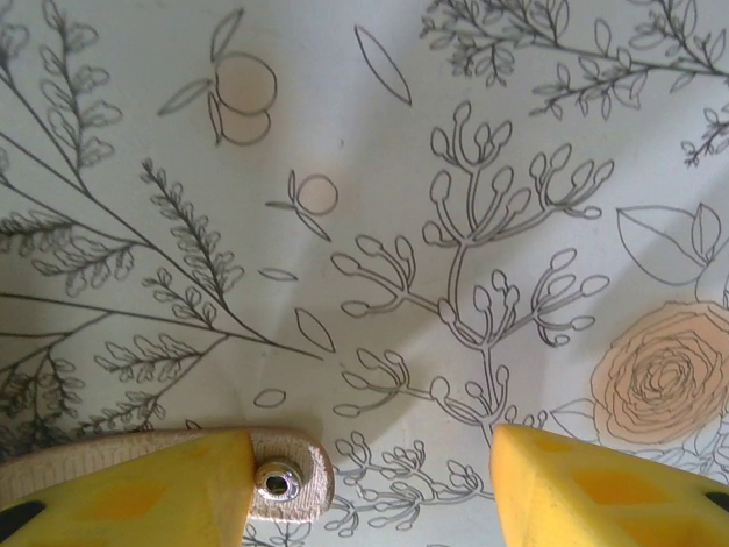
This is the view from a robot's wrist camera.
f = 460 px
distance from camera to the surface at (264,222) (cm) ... 8
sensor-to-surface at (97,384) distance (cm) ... 8
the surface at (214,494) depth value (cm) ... 7
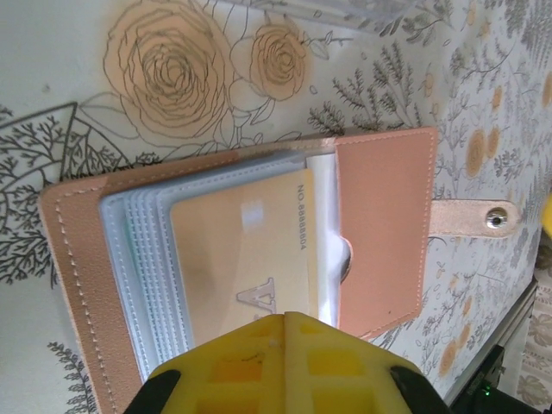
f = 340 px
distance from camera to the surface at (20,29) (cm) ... 7
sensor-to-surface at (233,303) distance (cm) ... 11
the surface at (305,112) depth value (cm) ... 14
